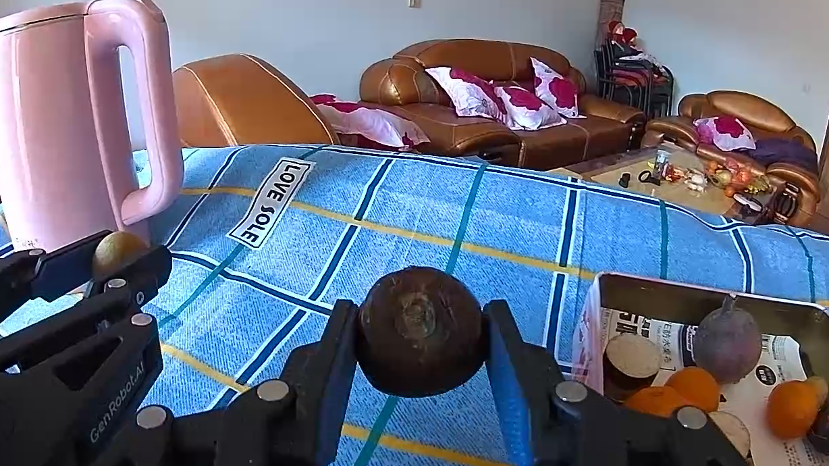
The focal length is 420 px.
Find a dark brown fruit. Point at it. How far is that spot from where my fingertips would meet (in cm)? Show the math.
Where the fingertips would meet: at (420, 318), depth ~ 12.9 cm
Dark brown fruit: at (421, 337), depth ~ 10.4 cm
Ahead = object depth - fingertip depth = 10.4 - 12.9 = -2.5 cm
Right of the fingertips ~ 0.0 cm
Down from the fingertips ~ -0.2 cm
Distance = sqrt(ahead**2 + right**2 + down**2) = sqrt((-2.5)**2 + 0.0**2 + (-0.2)**2) = 2.5 cm
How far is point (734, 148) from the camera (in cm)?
243.0
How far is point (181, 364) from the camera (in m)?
0.197
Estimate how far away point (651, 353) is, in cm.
18.7
